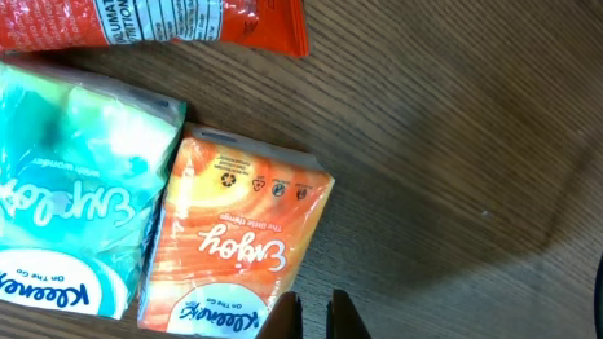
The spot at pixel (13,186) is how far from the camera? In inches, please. Close to 4.6 inches.
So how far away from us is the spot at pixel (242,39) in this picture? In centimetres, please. It's roughly 12.4 centimetres from the lens.
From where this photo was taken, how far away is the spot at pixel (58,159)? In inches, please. Approximately 4.7 inches.
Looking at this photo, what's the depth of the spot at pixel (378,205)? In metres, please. About 0.188 metres from the camera.
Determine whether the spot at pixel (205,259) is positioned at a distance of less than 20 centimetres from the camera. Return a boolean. True
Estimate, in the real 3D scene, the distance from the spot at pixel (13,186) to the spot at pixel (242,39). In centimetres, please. I get 7.6 centimetres.
